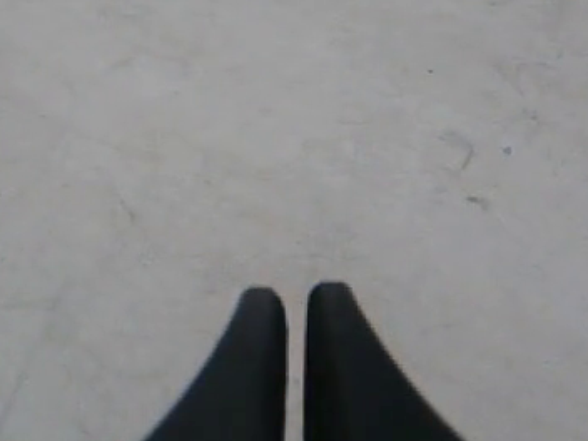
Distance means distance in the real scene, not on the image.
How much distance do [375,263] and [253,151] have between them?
0.087m

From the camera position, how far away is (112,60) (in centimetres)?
45.6

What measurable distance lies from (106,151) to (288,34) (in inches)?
4.83

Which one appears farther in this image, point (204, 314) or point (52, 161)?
point (52, 161)

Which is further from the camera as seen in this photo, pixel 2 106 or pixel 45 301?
pixel 2 106

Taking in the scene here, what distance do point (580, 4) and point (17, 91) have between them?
320mm

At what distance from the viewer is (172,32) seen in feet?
1.526

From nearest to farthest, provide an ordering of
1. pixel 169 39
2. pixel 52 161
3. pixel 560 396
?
pixel 560 396 < pixel 52 161 < pixel 169 39

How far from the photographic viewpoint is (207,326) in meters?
0.369

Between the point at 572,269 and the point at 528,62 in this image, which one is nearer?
the point at 572,269

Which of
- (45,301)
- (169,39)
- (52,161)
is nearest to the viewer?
(45,301)

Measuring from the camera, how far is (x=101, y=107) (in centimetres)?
43.8

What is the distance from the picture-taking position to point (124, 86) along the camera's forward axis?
0.445 meters

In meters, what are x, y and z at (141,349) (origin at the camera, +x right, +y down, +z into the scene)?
(-0.066, 0.055, 0.365)

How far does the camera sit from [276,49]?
455mm

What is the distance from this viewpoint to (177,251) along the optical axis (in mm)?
390

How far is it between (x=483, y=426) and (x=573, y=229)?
0.343ft

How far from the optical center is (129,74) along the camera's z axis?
1.476 ft

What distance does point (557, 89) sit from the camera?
1.412 ft

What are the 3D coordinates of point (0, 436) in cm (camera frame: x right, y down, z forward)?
(-11.9, 8.7, 34.9)

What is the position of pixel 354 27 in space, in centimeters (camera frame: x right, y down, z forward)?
(3.5, -11.0, 46.0)

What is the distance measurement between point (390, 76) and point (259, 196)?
10.2 cm

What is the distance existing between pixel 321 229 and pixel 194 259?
0.200 feet
